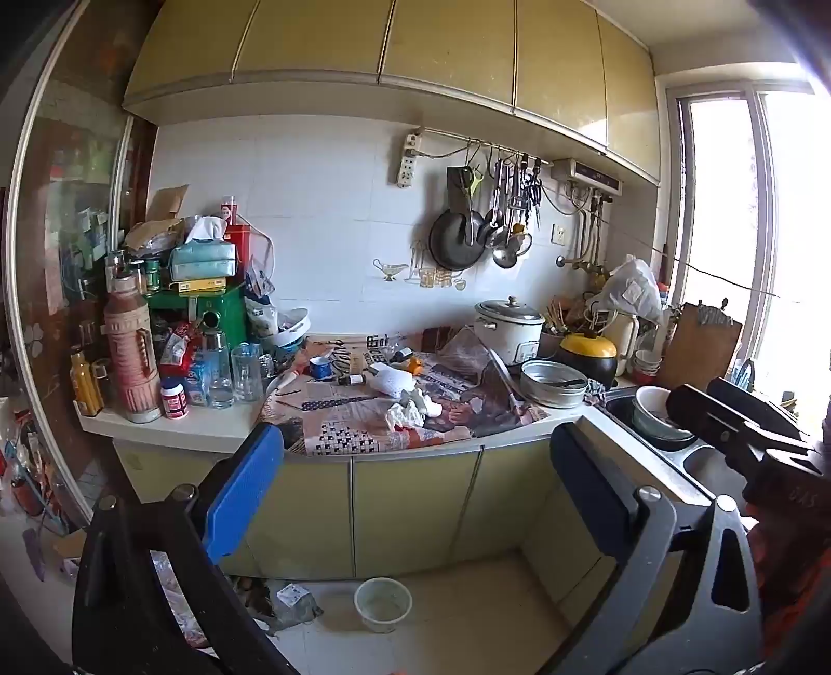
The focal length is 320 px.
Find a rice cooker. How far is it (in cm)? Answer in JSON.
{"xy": [509, 326], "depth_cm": 95.9}
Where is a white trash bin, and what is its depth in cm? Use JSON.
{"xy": [382, 601], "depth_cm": 78.4}
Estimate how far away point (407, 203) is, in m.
1.028
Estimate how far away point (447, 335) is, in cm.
121.2
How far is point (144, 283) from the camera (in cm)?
62.9
